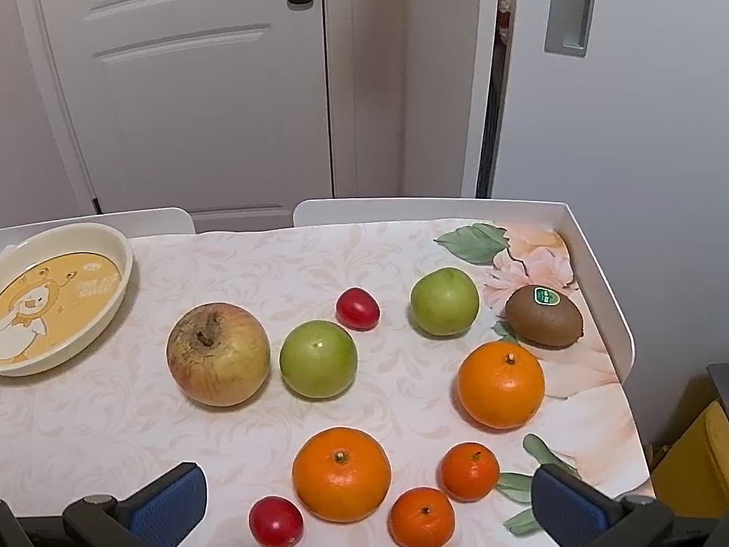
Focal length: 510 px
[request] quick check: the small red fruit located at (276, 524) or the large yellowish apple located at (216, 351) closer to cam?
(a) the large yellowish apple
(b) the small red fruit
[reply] (b) the small red fruit
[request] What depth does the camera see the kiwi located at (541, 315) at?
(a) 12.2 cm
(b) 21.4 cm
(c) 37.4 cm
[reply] (c) 37.4 cm
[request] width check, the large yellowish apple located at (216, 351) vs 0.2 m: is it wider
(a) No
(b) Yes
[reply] (a) No
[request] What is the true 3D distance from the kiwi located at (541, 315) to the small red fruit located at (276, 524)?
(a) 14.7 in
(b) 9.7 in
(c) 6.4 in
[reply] (b) 9.7 in
